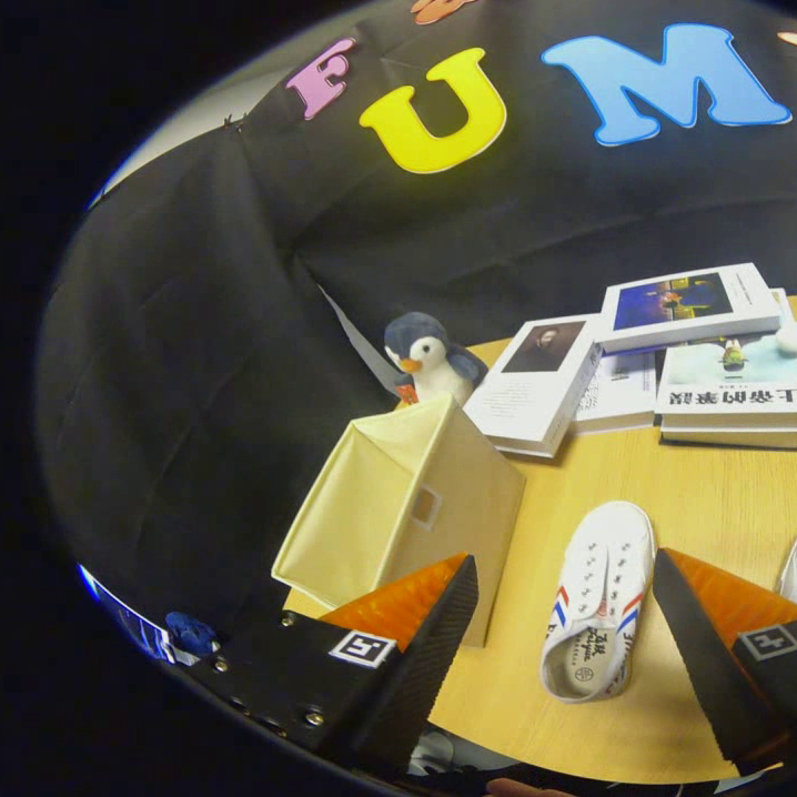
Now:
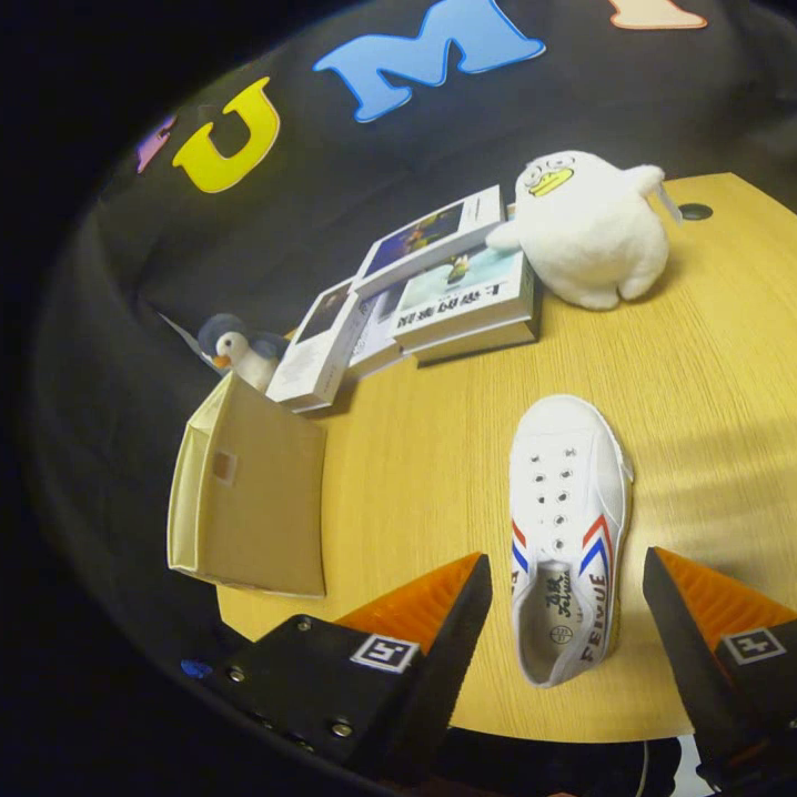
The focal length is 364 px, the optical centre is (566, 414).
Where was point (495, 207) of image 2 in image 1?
[768, 295]
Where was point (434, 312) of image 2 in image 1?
[717, 400]
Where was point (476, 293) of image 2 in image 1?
[767, 393]
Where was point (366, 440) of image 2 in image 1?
[584, 503]
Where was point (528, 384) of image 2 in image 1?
[790, 493]
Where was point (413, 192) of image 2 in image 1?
[644, 241]
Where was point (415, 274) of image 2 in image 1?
[676, 344]
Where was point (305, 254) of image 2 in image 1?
[506, 273]
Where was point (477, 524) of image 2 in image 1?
hidden
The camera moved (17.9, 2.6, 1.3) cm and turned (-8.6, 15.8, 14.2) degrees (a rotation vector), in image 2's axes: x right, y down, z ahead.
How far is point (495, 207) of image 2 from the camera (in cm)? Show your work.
Same point in image 1: (768, 295)
Lens distortion: too large to triangulate
Estimated depth ~ 39.5 cm
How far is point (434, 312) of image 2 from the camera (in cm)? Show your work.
Same point in image 1: (717, 400)
Lens distortion: too large to triangulate
Estimated depth ~ 35.0 cm
